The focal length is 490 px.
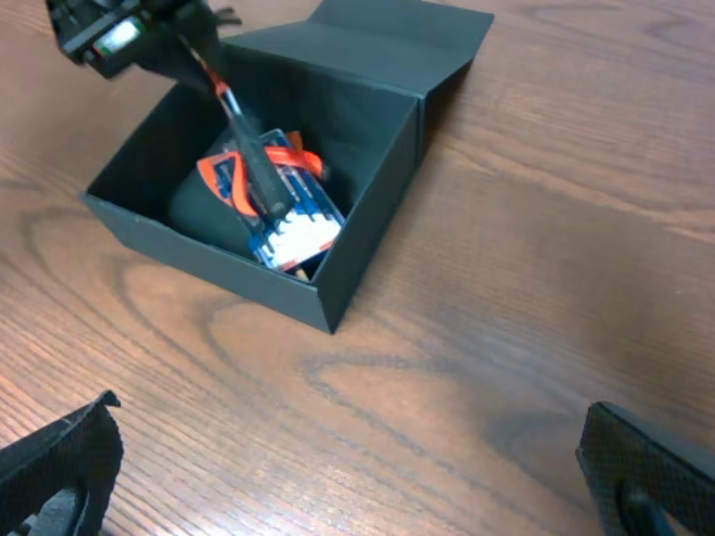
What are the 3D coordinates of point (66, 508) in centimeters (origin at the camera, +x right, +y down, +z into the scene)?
(-5.0, 4.1, 8.1)

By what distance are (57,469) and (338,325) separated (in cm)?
29.7

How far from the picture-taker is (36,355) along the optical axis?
1.214 feet

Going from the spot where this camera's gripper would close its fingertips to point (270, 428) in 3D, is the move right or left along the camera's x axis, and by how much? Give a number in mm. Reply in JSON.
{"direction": "left", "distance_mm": 58}

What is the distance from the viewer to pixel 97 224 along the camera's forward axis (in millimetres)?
431

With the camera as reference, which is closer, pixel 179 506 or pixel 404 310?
pixel 179 506

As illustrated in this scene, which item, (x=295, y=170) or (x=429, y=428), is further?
(x=295, y=170)

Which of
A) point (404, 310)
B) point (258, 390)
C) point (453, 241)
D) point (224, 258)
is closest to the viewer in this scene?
point (224, 258)

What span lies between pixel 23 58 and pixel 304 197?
437mm

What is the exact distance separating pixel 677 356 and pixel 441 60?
330mm

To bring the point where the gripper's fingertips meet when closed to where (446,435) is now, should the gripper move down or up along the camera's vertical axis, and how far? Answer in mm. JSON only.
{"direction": "down", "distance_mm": 78}

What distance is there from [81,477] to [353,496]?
0.849 ft

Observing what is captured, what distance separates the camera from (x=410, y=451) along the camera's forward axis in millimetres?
322

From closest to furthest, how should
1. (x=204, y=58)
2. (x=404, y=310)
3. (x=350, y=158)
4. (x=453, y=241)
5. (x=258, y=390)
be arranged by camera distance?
(x=204, y=58), (x=258, y=390), (x=404, y=310), (x=453, y=241), (x=350, y=158)

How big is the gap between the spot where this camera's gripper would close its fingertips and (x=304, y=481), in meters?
0.247

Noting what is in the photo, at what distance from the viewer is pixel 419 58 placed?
0.470 meters

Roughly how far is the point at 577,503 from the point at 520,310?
13.3 cm

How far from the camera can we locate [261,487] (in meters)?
0.316

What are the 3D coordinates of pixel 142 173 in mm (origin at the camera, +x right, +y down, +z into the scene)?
(-178, -78, 394)

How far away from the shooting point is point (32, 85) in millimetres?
534

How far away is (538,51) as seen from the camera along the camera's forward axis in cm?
51.1

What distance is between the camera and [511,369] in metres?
0.345

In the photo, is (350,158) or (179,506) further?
(350,158)

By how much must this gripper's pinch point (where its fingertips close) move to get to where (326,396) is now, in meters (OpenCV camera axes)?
(-0.019, 0.057, 0.248)

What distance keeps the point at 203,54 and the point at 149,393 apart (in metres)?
0.238

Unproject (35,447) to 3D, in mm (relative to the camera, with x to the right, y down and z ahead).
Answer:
(-48, 27, 71)

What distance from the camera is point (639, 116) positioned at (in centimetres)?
45.7
